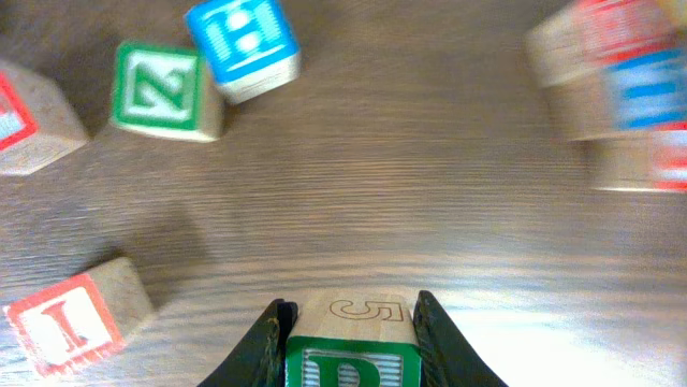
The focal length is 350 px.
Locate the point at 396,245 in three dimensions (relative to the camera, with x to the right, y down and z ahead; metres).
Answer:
(0.025, 0.025, 0.168)

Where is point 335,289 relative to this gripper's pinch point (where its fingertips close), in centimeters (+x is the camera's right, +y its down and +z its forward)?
(-0.3, 1.1, 7.0)

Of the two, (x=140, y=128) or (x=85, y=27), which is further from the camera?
(x=85, y=27)

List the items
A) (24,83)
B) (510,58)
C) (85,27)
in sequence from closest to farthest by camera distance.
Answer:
(24,83), (85,27), (510,58)

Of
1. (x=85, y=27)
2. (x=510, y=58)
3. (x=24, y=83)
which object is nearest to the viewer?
(x=24, y=83)

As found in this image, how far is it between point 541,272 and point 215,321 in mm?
163

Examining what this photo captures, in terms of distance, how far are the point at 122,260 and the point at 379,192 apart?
0.117 metres

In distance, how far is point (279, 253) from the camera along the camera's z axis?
0.531 feet

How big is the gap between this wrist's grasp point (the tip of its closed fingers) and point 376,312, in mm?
11

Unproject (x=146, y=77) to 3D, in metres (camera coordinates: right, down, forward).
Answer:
(-0.071, -0.042, 0.124)

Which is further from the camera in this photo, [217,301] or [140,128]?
[217,301]

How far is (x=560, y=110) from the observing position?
0.582 ft

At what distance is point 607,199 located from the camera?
0.182 m

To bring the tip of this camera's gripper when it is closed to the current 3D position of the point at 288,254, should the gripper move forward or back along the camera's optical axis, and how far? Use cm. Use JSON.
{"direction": "forward", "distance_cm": 6.7}

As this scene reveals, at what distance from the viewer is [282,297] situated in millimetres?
162

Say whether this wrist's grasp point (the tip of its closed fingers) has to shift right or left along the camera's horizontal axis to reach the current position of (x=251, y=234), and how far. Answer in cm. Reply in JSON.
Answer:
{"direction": "left", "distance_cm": 4.1}

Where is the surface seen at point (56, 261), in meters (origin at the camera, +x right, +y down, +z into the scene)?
(-0.125, 0.029, 0.150)

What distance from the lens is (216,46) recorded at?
127 millimetres

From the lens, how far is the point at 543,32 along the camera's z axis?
0.171 m

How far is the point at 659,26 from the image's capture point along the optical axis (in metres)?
0.148

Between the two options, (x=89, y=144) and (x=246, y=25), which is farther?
(x=89, y=144)

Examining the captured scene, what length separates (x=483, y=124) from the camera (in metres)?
0.172

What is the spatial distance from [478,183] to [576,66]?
0.226 feet

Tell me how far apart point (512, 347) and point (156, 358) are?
17.2cm

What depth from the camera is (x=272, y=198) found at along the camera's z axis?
0.527ft

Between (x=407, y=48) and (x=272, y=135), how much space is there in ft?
0.252

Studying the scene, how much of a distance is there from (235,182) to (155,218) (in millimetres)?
39
